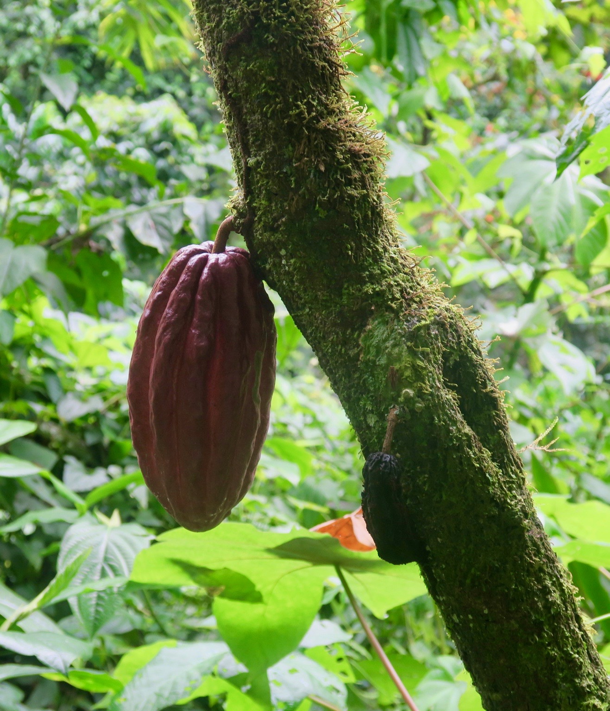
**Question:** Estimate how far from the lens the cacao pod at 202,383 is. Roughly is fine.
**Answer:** 65 cm.

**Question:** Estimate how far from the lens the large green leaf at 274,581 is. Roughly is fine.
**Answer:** 76 cm.

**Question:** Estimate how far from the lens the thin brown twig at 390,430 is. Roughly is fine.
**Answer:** 57 cm.

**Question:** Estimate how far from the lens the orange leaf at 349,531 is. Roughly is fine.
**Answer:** 76 cm.

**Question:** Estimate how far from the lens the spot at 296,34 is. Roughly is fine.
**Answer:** 60 cm.

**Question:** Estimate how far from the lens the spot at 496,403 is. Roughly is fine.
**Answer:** 60 cm.

